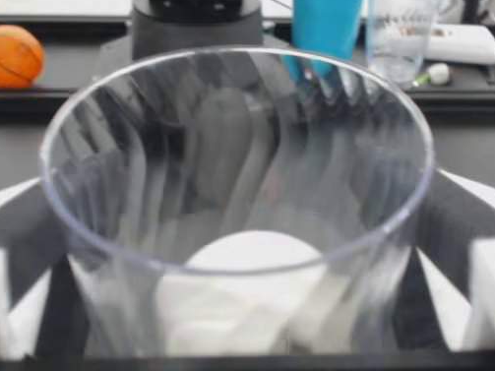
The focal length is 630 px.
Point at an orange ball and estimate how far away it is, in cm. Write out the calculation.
Location: (8, 57)
Edges: (9, 25), (9, 88)
Apparent span = 88 - 25 = 63 px
True span ≈ 6.1 cm
Depth = focal length · true span / apparent span = 630 · 6.1 / 63 = 61.0 cm
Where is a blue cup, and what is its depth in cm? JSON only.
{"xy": [330, 2], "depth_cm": 61.9}
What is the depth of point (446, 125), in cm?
59.0
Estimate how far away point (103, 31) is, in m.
0.72
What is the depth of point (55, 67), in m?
0.66
